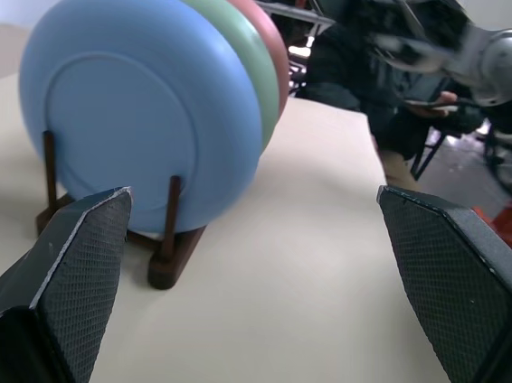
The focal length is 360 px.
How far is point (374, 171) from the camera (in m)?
0.530
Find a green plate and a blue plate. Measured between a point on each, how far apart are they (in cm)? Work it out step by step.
Green plate: at (215, 8), depth ≈ 26.0 cm
Blue plate: at (145, 98), depth ≈ 22.3 cm
Difference across the image ≈ 8.6 cm
Depth difference = 26.0 − 22.3 = 3.7 cm
Distance = √(difference across the image² + depth difference²) = √(8.6² + 3.7²) = 9.4 cm
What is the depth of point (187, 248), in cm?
29.6
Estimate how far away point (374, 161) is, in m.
0.561
